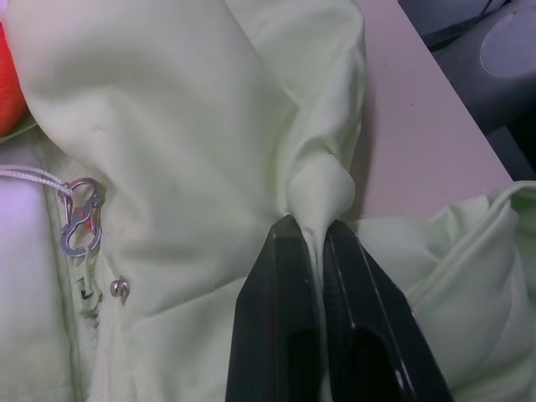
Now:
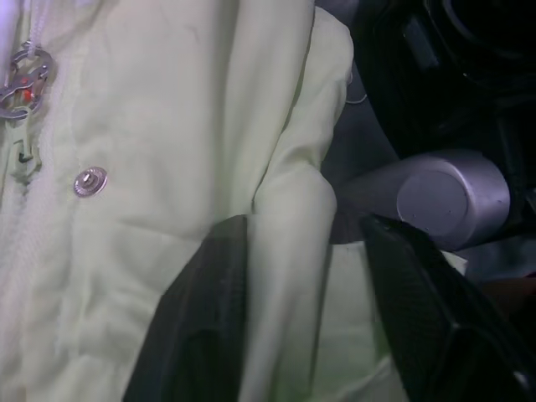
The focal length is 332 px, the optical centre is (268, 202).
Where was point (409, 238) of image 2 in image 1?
on the gripper
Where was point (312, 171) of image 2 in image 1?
moved
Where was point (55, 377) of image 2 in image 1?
out of view
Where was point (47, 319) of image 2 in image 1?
out of view
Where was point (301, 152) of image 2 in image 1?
moved
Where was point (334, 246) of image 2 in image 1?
moved
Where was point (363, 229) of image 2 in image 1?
on the gripper
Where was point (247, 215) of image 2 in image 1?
moved
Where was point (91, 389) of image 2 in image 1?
out of view
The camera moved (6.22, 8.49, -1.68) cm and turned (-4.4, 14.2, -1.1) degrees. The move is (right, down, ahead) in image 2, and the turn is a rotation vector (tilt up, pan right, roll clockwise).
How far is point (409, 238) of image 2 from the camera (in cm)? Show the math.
Match in image 1: it moves with the camera, so can't triangulate
Depth by eye: about 8.0 cm
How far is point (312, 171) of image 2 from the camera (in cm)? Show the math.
Match in image 1: it moved, so can't triangulate
Depth by eye: about 10.2 cm
